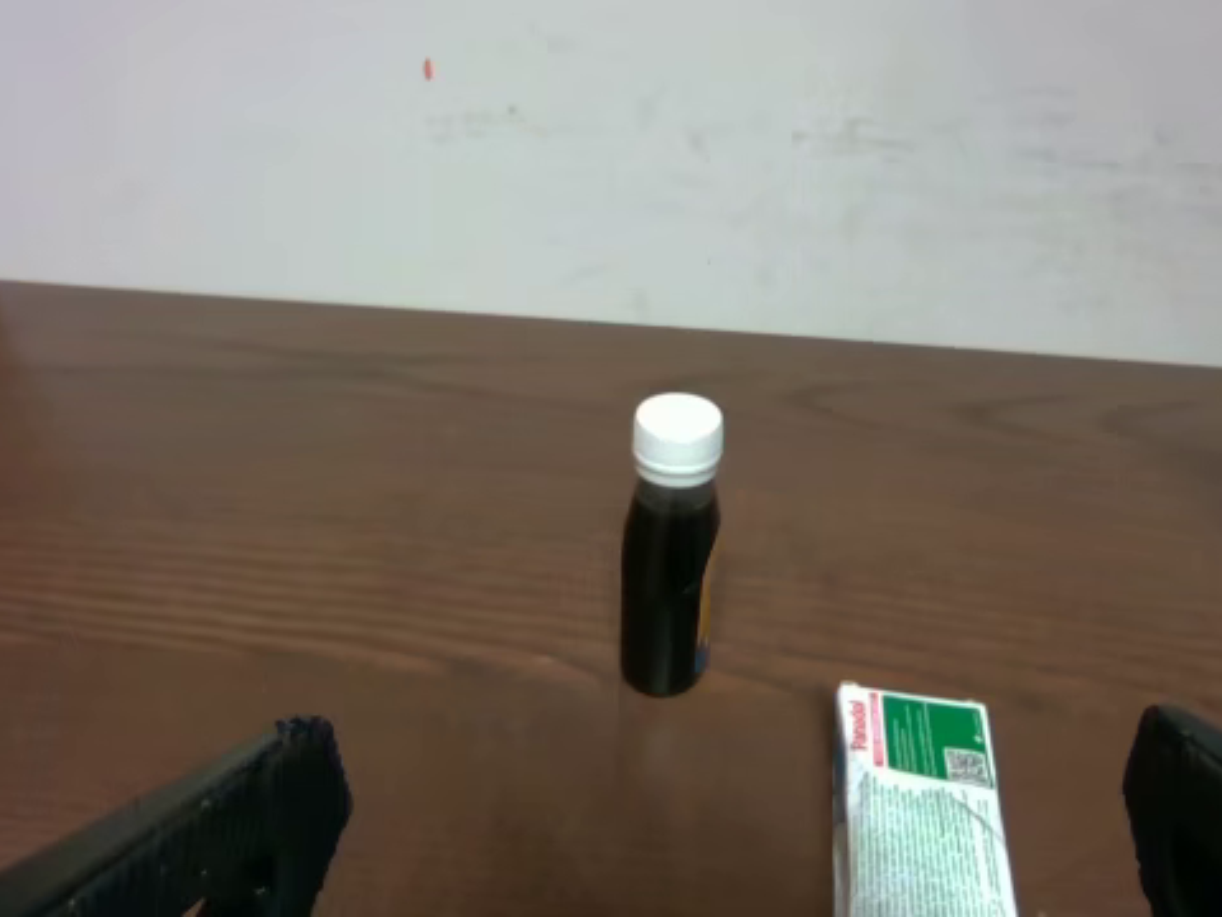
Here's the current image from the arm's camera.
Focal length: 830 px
Prompt: The small dark bottle is fixed in place; which horizontal direction should the green-and-white box located at [922, 862] be shifted to reach it?
Response: left

Prompt: Is the green-and-white box located at [922, 862] to the right of the white cap located at [673, 431] or to the left of it, in the image?
Response: right

Prompt: Is the small dark bottle narrow enough for a parallel gripper with a 5 centimeters stroke?
Response: yes

Prompt: The green-and-white box located at [922, 862] doesn't move. Which direction in the frame, up or down, does the small dark bottle have to travel to reach it?
Response: down

Prompt: Compared with 6.9 centimeters, is the white cap located at [673, 431] narrower?
Response: yes

Prompt: Vertically in the image, from the green-and-white box located at [922, 862] to the white cap located at [673, 431]: up or down?
Response: up

